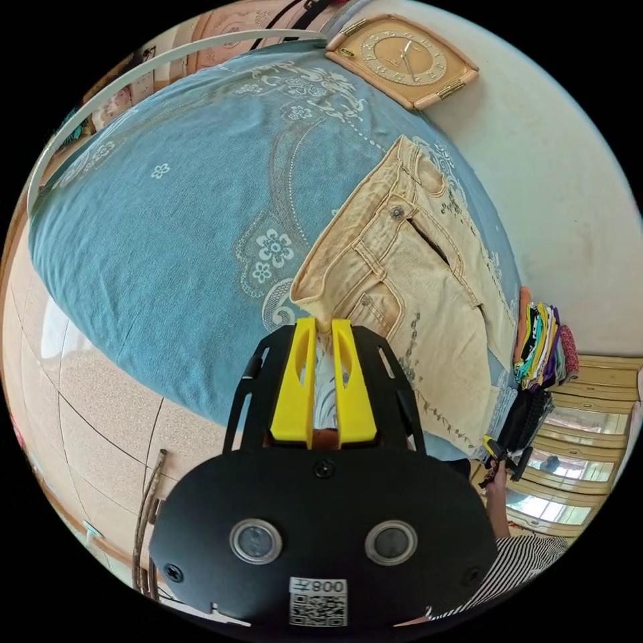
<question>Check whether the distance from the camera to pixel (x=273, y=291) is below 10cm. Return a boolean.</question>
<answer>False</answer>
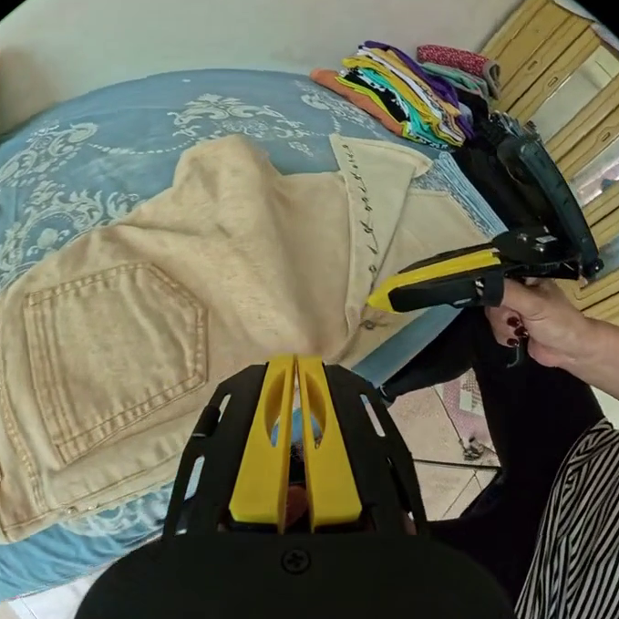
<question>Check whether the distance from the camera to pixel (x=241, y=471) is below 10cm. Return a boolean.</question>
<answer>True</answer>
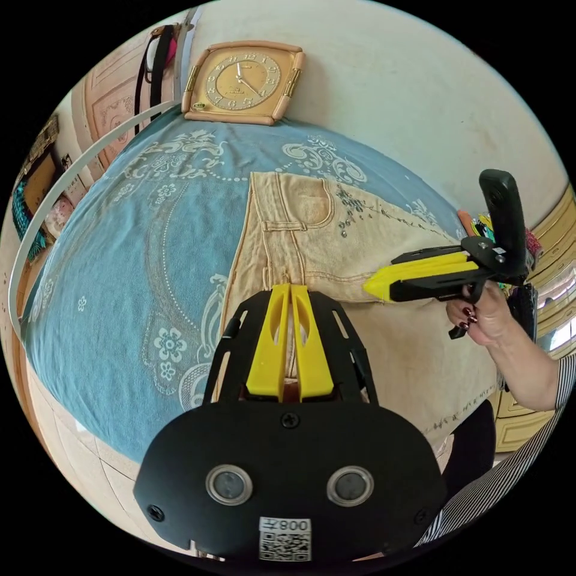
<question>Check whether the distance from the camera to pixel (x=180, y=393) is below 9.7cm. Return a boolean.</question>
<answer>False</answer>
